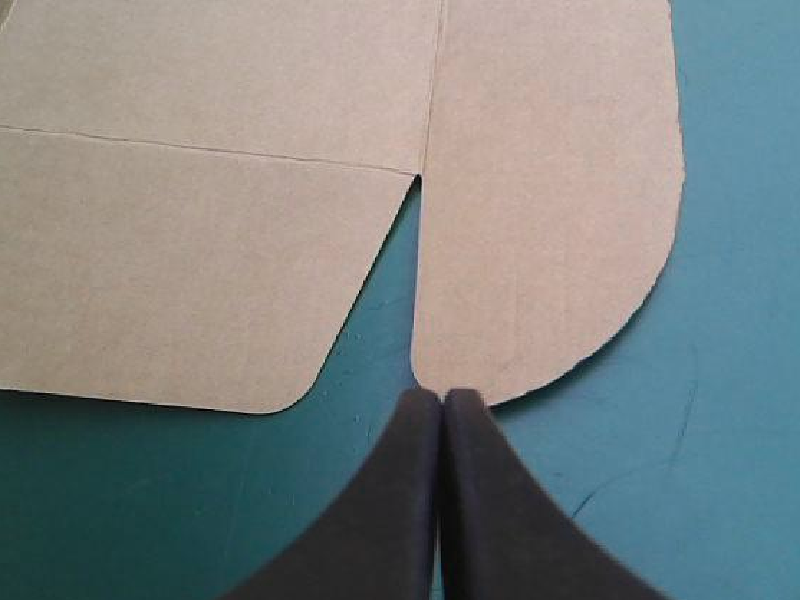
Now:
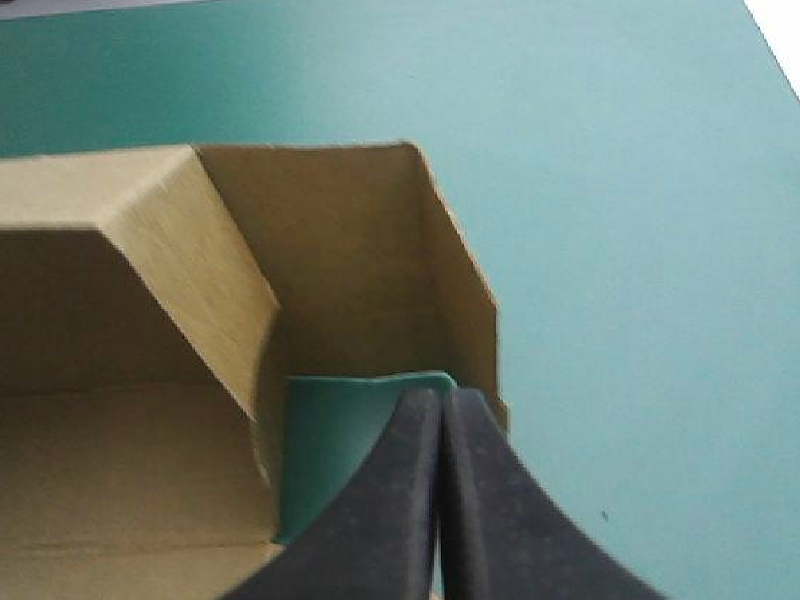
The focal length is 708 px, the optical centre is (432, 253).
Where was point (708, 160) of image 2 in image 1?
out of view
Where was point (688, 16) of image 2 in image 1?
out of view
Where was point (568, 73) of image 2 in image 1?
out of view
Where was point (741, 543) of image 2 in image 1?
out of view
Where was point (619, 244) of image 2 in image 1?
out of view
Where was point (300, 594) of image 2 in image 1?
on the gripper
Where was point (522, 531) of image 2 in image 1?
on the gripper
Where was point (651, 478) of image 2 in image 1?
out of view
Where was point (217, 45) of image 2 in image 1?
out of view
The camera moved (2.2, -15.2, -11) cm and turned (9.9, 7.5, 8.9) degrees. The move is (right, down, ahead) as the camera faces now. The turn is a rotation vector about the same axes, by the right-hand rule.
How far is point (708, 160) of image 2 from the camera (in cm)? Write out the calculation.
Same point in image 1: out of view, so can't triangulate
Depth ≈ 54.4 cm
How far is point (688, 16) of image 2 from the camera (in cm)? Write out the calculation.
Same point in image 1: out of view, so can't triangulate
Depth ≈ 64.1 cm
